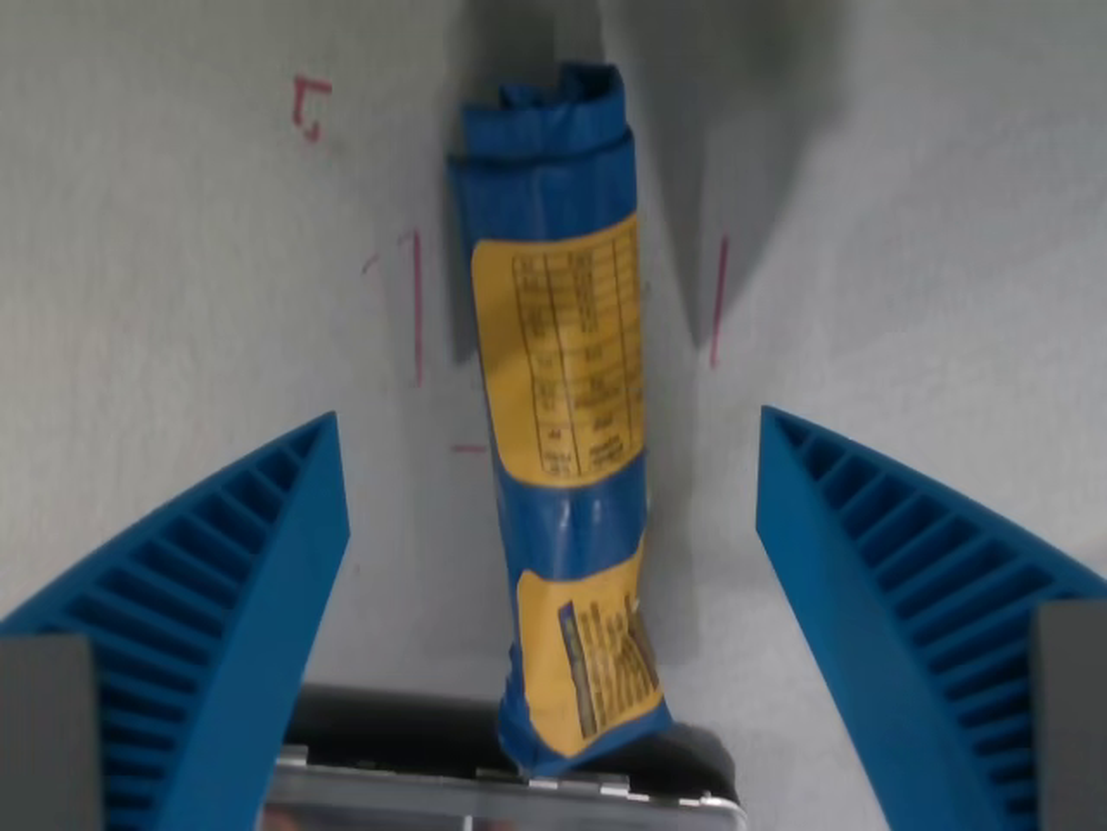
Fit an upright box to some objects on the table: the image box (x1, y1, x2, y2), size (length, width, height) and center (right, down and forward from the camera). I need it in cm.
blue and yellow packet: [451, 64, 671, 776], [14.8, 3.5, 3.8], [0.1, 0.8, 21.6] cm

